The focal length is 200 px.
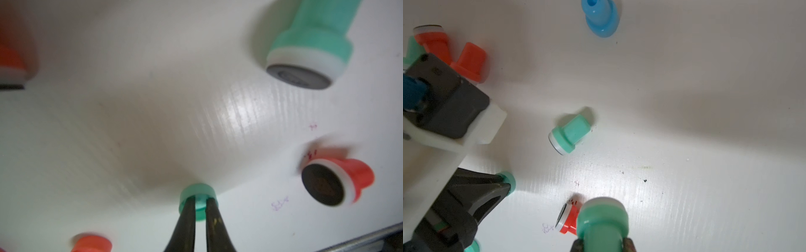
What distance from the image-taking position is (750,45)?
0.162 metres

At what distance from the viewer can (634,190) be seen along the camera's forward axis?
0.191 metres

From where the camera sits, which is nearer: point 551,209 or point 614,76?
point 614,76

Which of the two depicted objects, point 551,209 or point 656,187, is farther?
point 551,209

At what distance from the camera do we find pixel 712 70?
6.63 inches

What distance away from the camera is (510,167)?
0.216 meters

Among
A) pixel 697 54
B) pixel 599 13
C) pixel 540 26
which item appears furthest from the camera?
pixel 540 26

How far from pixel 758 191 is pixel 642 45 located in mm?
155

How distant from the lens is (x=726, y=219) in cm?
17.8

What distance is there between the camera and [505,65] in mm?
204

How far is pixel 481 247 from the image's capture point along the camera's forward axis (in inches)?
9.34

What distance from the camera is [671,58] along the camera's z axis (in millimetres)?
173

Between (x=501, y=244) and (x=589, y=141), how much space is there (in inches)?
6.62

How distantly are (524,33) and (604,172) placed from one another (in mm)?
148

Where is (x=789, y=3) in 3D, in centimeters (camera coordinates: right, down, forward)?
(13.8, -8.4, 15.4)

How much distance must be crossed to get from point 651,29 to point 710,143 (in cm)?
10.5

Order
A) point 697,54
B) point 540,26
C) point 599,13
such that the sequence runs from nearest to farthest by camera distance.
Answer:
point 599,13
point 697,54
point 540,26

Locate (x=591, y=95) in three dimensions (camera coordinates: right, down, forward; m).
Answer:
(-0.012, -0.027, 0.190)

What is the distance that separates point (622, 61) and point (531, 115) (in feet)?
0.338

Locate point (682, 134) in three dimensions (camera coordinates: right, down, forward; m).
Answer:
(0.070, 0.007, 0.178)

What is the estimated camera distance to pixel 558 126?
19.9cm

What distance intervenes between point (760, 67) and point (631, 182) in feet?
0.454

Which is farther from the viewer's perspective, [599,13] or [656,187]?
[656,187]
